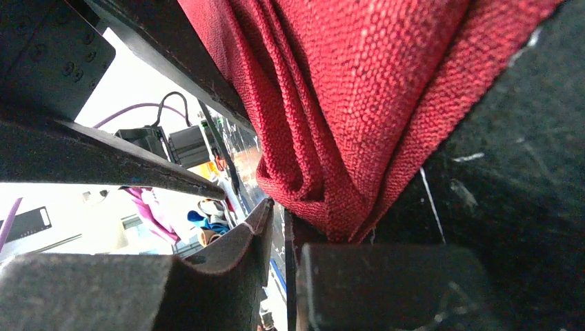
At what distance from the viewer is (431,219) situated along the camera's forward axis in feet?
0.209

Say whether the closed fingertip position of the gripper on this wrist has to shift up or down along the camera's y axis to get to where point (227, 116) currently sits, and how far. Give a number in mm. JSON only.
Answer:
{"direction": "up", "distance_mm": 42}

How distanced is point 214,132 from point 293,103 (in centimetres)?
38.7

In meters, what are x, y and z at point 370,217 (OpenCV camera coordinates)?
(0.022, 0.014, 0.084)

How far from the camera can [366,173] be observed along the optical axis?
6.9cm

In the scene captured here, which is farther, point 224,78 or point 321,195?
point 224,78

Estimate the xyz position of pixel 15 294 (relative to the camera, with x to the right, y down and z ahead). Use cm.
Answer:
(-2.9, 1.3, 3.1)

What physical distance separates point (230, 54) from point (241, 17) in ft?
0.053

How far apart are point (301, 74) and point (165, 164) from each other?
0.227 ft

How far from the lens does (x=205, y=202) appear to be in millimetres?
748

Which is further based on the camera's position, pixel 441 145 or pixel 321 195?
pixel 321 195

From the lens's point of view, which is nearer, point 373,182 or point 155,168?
point 373,182

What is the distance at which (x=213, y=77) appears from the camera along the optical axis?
115 millimetres

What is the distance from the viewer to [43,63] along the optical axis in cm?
10.5

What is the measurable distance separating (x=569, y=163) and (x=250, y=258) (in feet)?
0.243

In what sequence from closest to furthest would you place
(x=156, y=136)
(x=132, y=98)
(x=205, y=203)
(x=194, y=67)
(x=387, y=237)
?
(x=387, y=237), (x=194, y=67), (x=156, y=136), (x=132, y=98), (x=205, y=203)

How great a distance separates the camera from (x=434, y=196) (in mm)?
60

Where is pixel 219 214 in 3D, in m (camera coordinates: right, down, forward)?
(-0.178, 0.112, 0.726)

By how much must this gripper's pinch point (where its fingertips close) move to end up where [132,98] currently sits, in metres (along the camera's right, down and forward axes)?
(-0.349, -0.172, 0.511)

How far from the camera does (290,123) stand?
87 millimetres

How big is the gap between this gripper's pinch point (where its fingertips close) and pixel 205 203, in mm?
640

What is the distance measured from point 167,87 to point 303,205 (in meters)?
0.679

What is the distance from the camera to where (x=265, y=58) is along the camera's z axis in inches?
3.81

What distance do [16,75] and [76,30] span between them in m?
0.027

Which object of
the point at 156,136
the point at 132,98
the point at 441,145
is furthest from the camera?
the point at 132,98

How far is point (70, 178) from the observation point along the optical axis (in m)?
0.092

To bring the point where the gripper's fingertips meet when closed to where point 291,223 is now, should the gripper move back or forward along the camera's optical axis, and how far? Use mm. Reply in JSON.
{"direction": "back", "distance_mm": 46}
